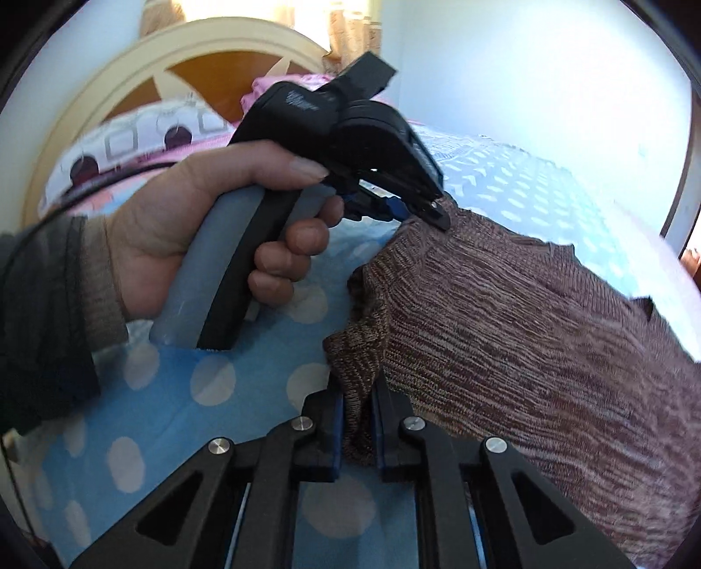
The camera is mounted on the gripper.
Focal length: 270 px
the spot at pixel 393,431 distance to camera: 3.0 inches.
farther from lens, the spot at pixel 502,133 or the spot at pixel 490,315: The spot at pixel 502,133.
nearer of the spot at pixel 542,460 and the spot at pixel 535,243: The spot at pixel 542,460.
sensor-to-spot at pixel 254,346 distance: 5.3 inches.
the spot at pixel 481,319 depth (from camera): 5.7 inches.
